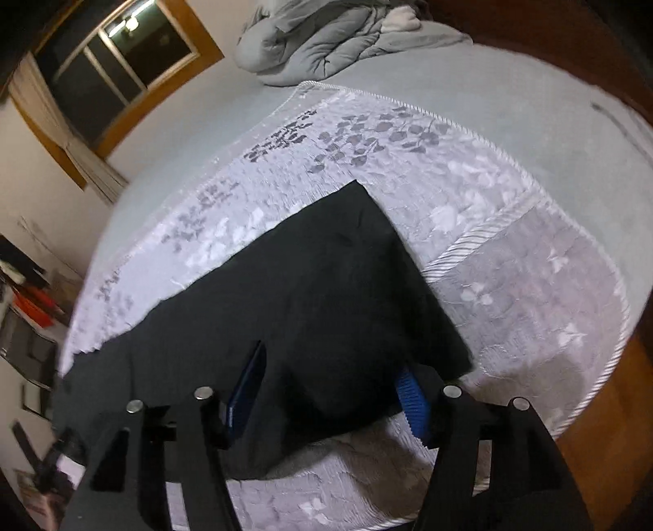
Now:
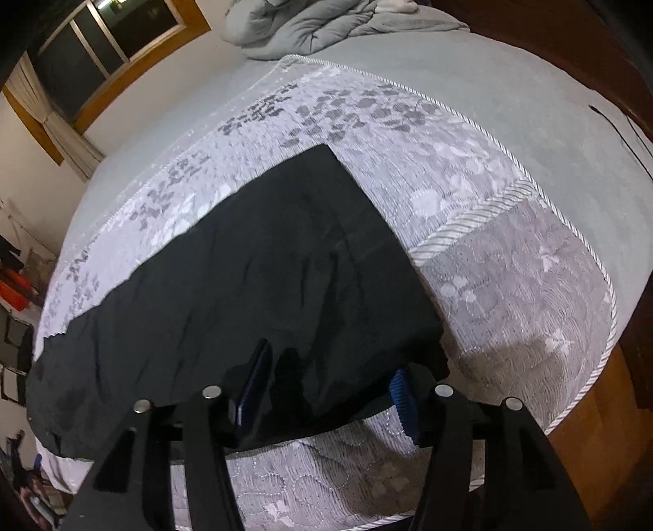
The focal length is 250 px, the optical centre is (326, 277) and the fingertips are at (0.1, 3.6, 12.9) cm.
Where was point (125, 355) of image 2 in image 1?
[163, 368]
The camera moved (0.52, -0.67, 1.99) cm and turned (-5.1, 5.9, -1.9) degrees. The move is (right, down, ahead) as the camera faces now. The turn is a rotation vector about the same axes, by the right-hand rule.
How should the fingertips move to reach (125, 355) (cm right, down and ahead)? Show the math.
Match in image 1: (163, 368)
Lens distortion: too large to triangulate
Depth by eye ≈ 19.1 cm
Right of the camera ≈ -21.3 cm
Down from the camera ≈ 8.3 cm
From the fingertips = (right, down, depth) − fingertips = (-21.3, 8.3, 19.1) − (0.1, 3.6, 12.9) = (-21.4, 4.7, 6.2) cm
Between the fingers? no
